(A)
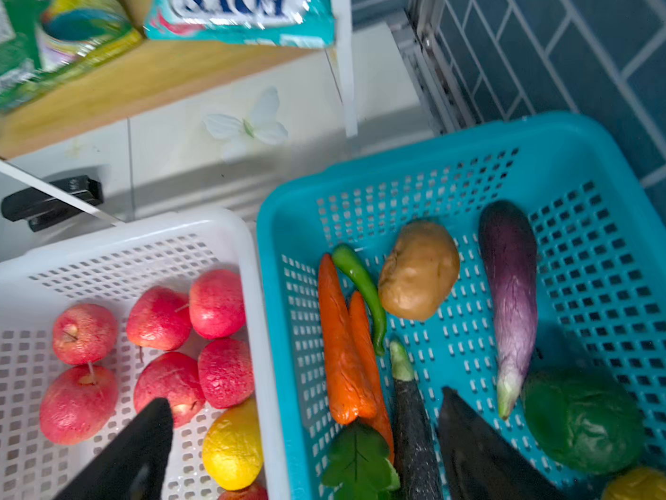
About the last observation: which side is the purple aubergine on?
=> right
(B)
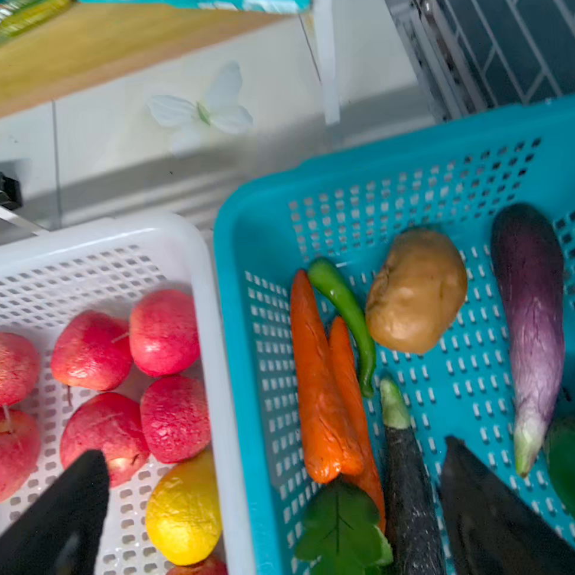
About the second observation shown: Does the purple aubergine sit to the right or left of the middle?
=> right
